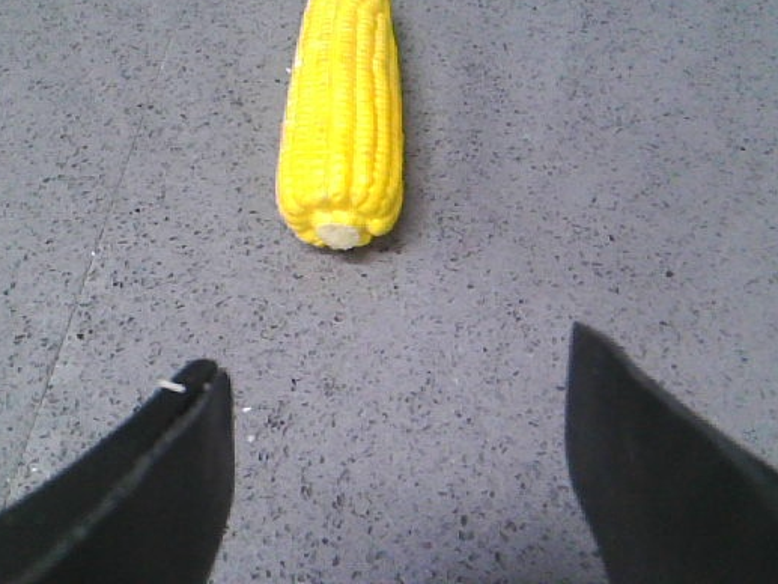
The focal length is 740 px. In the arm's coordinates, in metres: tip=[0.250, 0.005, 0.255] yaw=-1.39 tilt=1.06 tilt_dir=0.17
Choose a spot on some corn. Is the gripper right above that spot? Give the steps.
Corn: at (342, 136)
Going straight down, the gripper lands: below the image
Offset right in the image: about -0.021 m
Offset up in the image: about 0.155 m
Image right, in the arm's axes = (cos(yaw), sin(yaw)) = (cos(-1.39), sin(-1.39)) = (0.180, -0.984)
Image up, in the arm's axes = (-sin(yaw), cos(yaw)) = (0.984, 0.180)
Move = offset right * image right + offset up * image up = -0.021 * (0.180, -0.984) + 0.155 * (0.984, 0.180) = (0.149, 0.049) m
Target = tip + move = (0.250, 0.005) + (0.149, 0.049) = (0.399, 0.054) m
Distance to move = sqrt(0.149^2 + 0.049^2) = 0.157 m
Lined up (within 0.02 m)? 0.157 >= 0.02, so no
